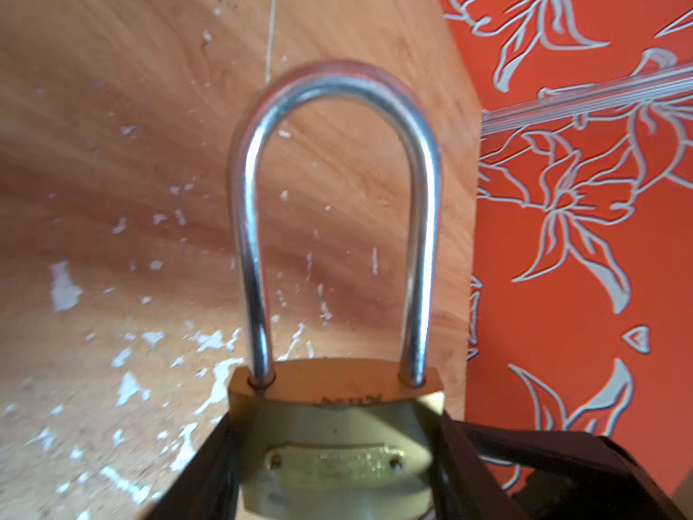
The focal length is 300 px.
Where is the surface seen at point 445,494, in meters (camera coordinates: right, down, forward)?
(0.026, 0.057, 0.082)

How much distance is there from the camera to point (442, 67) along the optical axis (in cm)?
49.2

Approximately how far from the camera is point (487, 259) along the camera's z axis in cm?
70.4

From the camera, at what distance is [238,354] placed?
0.644ft

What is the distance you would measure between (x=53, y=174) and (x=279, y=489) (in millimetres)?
145

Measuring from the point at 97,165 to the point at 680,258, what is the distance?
30.58 inches

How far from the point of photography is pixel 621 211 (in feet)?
1.921

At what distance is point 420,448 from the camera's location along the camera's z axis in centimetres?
8.1

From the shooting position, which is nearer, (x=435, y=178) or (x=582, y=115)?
(x=435, y=178)

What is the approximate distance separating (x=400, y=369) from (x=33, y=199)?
15.5 cm

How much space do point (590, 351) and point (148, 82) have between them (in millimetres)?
724

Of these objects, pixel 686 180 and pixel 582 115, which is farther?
pixel 582 115

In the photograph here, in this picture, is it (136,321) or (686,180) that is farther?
(686,180)

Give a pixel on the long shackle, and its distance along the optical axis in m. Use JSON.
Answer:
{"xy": [253, 226], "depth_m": 0.066}

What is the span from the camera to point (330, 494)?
3.06 inches

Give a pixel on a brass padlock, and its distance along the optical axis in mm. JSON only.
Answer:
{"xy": [332, 442], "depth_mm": 75}

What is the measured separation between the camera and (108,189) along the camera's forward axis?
137 mm

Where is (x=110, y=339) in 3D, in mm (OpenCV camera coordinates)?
(-112, 35, 140)

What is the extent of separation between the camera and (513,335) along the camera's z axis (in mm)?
646
